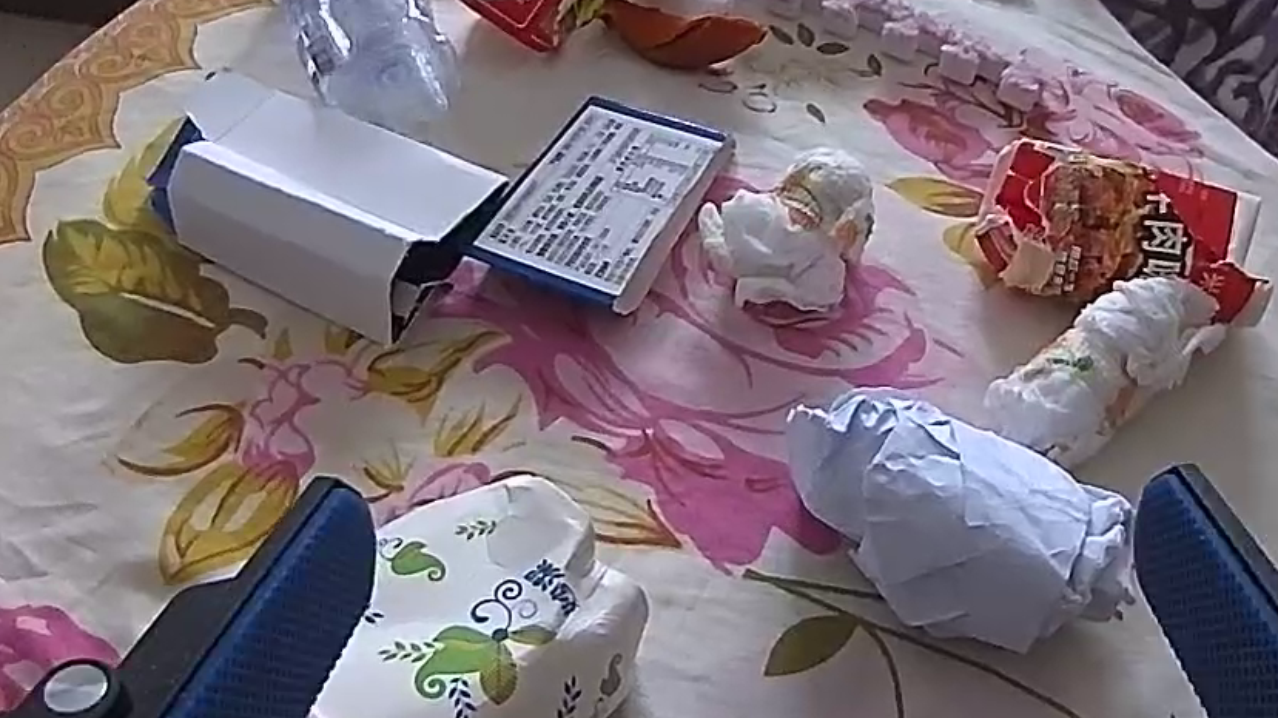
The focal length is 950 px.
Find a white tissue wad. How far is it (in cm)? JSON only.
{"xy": [790, 227], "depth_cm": 29.4}
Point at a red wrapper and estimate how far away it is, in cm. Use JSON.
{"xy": [1112, 227], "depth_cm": 29.3}
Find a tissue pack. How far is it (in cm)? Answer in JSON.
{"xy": [489, 654], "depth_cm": 17.8}
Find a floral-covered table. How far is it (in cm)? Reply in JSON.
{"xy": [2, 373], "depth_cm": 25.3}
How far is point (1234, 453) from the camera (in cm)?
27.2
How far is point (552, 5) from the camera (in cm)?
39.3
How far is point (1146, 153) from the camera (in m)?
0.385
